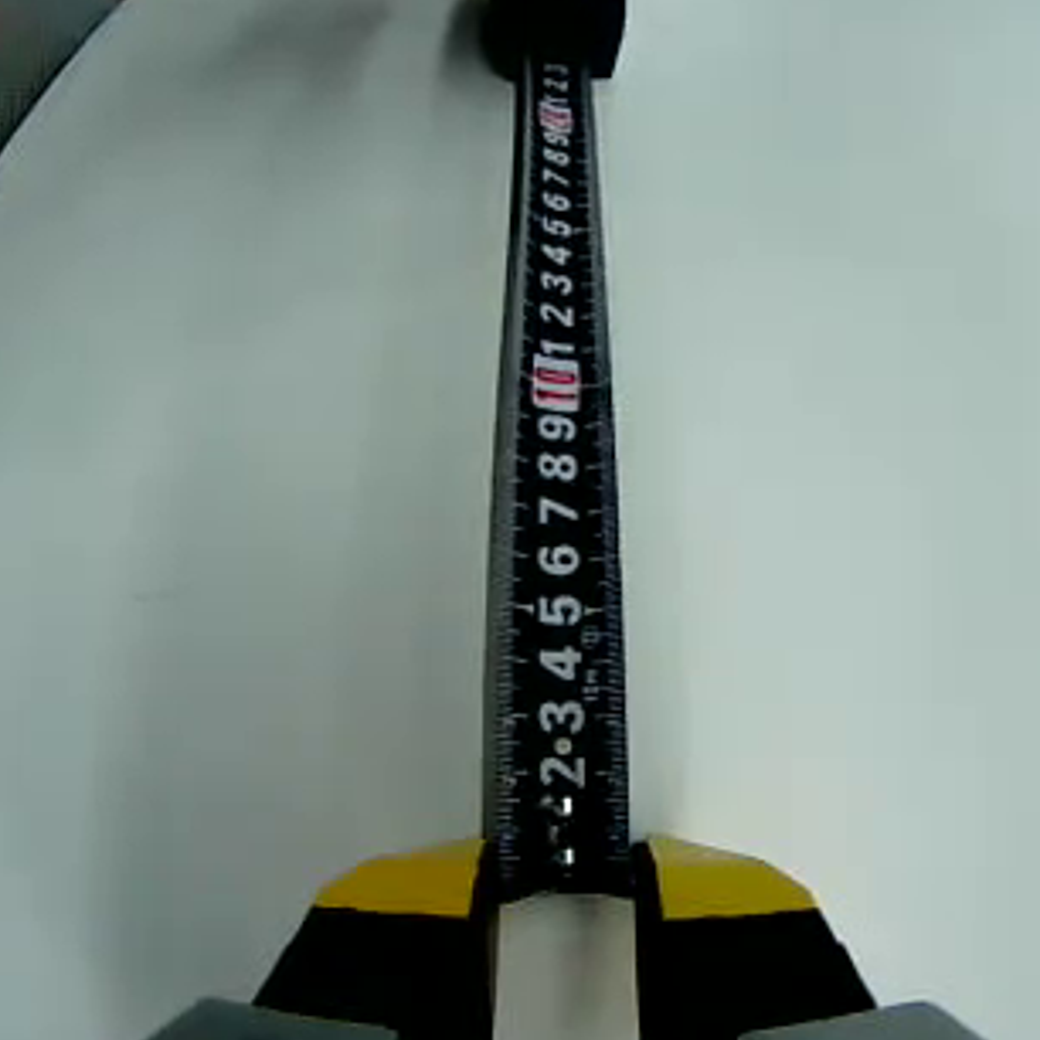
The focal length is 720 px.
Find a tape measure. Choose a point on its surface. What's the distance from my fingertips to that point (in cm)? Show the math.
Where the fingertips would meet: at (570, 835), depth: about 12.5 cm
Tape measure: at (562, 827), depth: about 11.3 cm
Ahead = object depth - fingertip depth = 11.3 - 12.5 = -1.2 cm
Right of the fingertips: about -0.2 cm
Down from the fingertips: about -0.8 cm
Distance = sqrt(ahead^2 + right^2 + down^2) = sqrt((-1.2)^2 + (-0.2)^2 + (-0.8)^2) = 1.5 cm
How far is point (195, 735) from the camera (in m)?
0.140
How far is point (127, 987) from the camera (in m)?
0.116
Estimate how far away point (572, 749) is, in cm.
11.9
